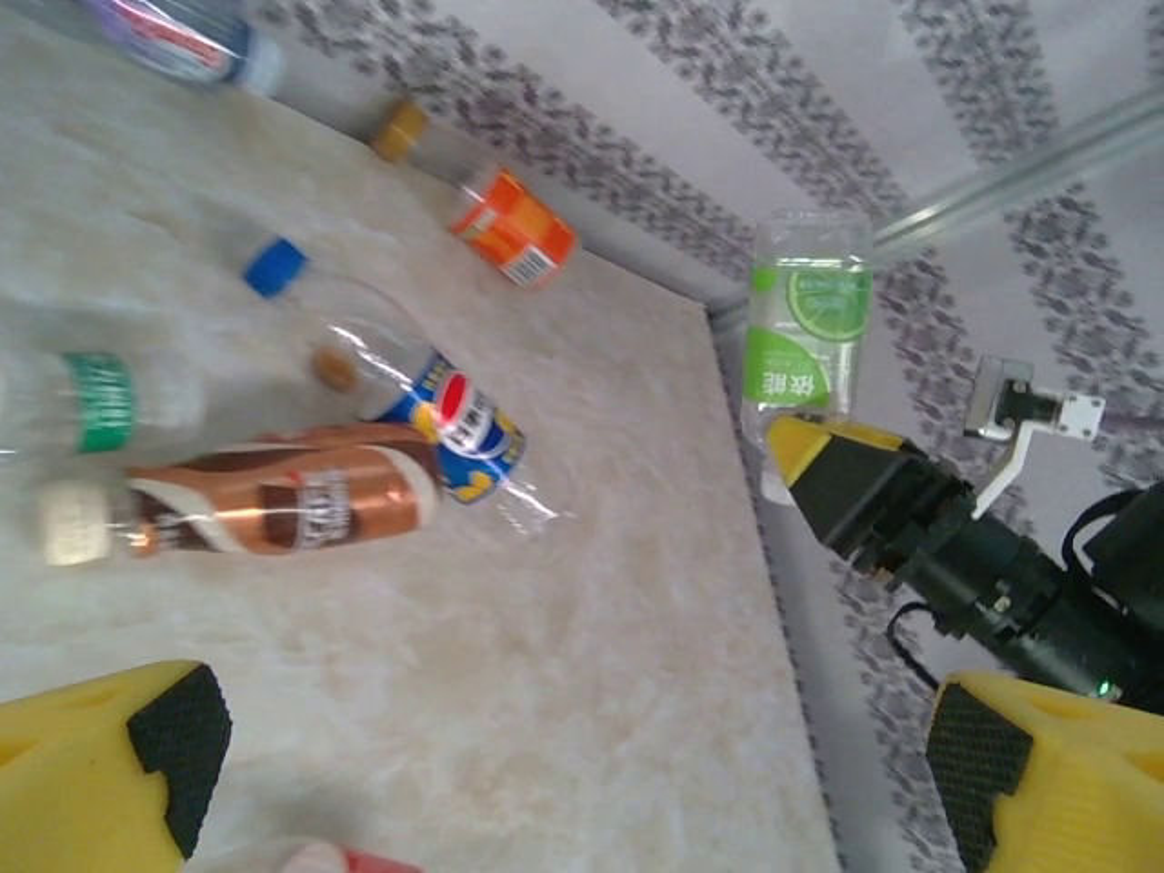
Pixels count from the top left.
[request] the green bottle at <810, 335>, width
[reply] Best guess: 55 mm.
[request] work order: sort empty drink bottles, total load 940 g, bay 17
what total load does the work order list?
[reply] 940 g
[request] I need the length of the green bottle at <810, 335>.
[reply] It's 98 mm long.
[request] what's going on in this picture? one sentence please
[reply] several plastic drink bottles are scattered on a beige marbled surface, while a black robot arm with yellow fingertips is at a clear bottle with a green label near the edge.
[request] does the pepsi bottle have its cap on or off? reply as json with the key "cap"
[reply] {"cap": "on"}
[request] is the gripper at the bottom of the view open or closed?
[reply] it's open
